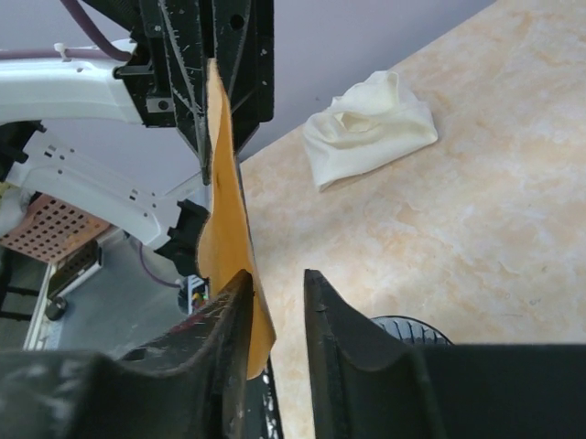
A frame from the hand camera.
Operator: Guess how far the spot at pixel (312,208) is from the lens. Give it in cm. Leave out the unit.
Robot: 64.1
Operator: Compare the depth of the spot at pixel (81,177) and the spot at pixel (113,70). Which is farther?
Robot: spot at pixel (81,177)
Operator: Depth reading at the spot at pixel (571,325) in cm? Leave out the unit.
Robot: 37.2
Operator: How far does the camera sit from the spot at pixel (401,155) in cm? Leave out the unit.
Robot: 59.5
